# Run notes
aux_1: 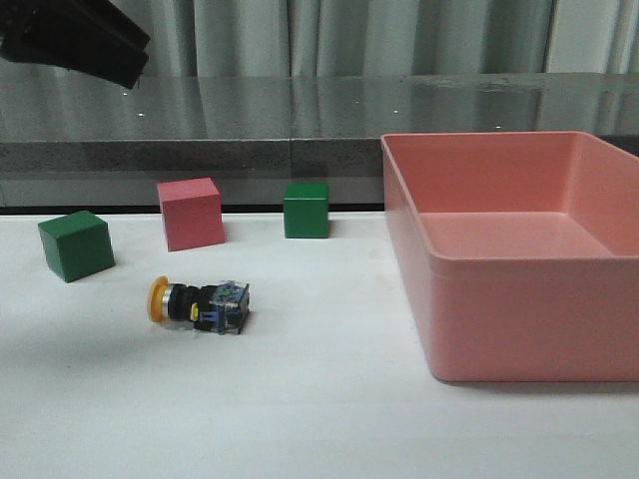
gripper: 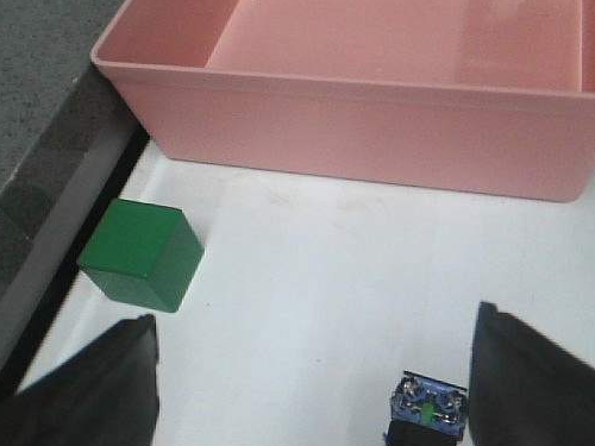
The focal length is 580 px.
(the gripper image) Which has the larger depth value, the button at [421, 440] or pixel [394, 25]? Pixel [394, 25]
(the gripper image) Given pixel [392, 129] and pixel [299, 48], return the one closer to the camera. Pixel [392, 129]
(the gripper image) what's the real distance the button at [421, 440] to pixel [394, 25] 33.5 cm
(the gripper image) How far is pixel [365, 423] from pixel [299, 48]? 30.3 cm
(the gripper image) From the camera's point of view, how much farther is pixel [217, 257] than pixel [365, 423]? 6.9 cm
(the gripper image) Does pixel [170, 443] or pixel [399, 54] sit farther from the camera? Pixel [399, 54]
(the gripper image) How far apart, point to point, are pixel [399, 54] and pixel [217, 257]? 21.7 cm
